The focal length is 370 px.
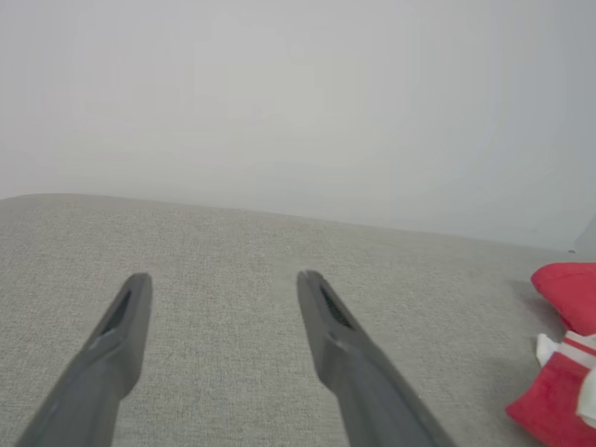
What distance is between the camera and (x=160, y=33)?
47.9 centimetres

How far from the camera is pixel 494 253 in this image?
0.48 meters

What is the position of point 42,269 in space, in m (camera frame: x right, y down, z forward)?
(-0.222, 0.040, 0.286)

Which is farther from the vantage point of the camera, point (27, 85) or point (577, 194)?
point (577, 194)

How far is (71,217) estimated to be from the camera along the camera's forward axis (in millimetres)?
363

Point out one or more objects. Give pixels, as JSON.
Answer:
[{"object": "striped band", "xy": [570, 349]}]

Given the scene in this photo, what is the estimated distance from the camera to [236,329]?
0.893 feet

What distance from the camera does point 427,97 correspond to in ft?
1.98

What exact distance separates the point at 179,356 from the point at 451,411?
184 millimetres

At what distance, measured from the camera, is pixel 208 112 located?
547 millimetres

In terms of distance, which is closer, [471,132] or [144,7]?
[144,7]

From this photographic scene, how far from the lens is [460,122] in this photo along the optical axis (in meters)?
0.63

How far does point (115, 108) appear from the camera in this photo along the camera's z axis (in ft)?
1.69

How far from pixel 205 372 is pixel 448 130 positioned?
556 millimetres

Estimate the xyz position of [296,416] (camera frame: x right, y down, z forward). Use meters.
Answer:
(-0.001, 0.119, 0.228)

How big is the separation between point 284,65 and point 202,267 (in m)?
0.34

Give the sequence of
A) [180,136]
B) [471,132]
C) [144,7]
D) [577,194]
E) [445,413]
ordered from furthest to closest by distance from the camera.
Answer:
[577,194] → [471,132] → [180,136] → [144,7] → [445,413]

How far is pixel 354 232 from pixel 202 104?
0.962ft
